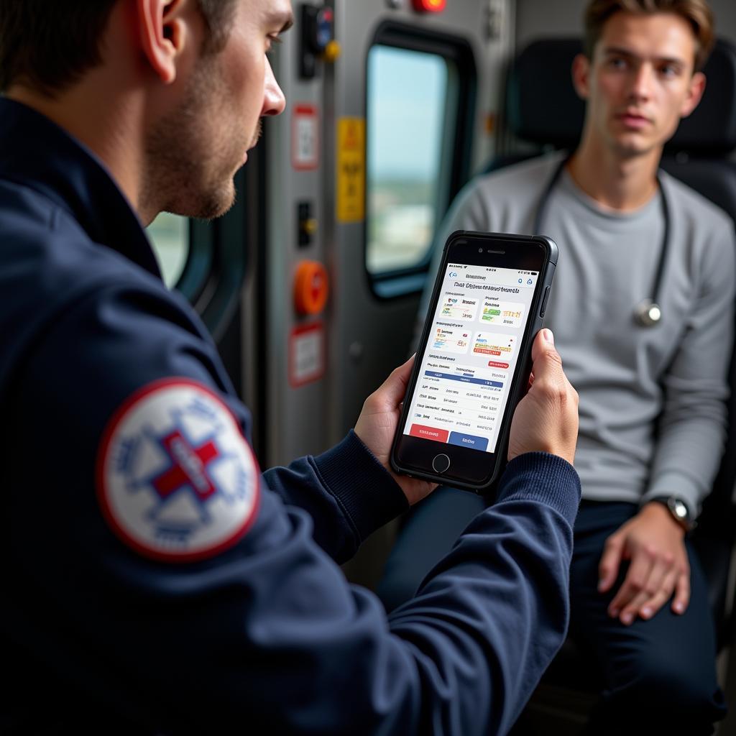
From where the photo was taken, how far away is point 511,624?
2.52 feet

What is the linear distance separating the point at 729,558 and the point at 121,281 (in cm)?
180

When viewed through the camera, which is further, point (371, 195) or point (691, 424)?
point (371, 195)

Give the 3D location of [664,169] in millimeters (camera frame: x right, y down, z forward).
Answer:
(771, -515, 2211)

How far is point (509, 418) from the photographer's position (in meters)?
0.99

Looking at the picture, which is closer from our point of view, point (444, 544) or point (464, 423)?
point (464, 423)

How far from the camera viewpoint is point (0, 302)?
1.94ft

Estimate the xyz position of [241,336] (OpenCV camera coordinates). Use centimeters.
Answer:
(-31, -8, 209)

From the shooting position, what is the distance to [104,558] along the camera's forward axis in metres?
0.56

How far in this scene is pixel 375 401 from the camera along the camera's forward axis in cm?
109

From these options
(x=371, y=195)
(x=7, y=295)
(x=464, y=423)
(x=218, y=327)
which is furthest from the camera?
(x=371, y=195)

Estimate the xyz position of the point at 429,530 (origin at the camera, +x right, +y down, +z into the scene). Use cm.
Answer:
(13, 34, 180)

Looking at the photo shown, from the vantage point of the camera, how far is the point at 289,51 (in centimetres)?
197

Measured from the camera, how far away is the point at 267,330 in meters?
2.12

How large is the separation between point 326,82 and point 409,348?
31.5 inches

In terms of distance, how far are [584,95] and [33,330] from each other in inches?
76.3

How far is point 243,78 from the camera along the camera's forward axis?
84 cm

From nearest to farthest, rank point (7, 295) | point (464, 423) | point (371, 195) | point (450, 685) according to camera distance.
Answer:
point (7, 295)
point (450, 685)
point (464, 423)
point (371, 195)

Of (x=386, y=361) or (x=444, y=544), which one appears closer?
(x=444, y=544)

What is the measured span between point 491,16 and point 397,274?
102cm

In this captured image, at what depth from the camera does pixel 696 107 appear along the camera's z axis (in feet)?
7.34

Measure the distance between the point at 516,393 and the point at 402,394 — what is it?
0.56 ft

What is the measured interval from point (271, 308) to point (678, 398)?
3.22 ft
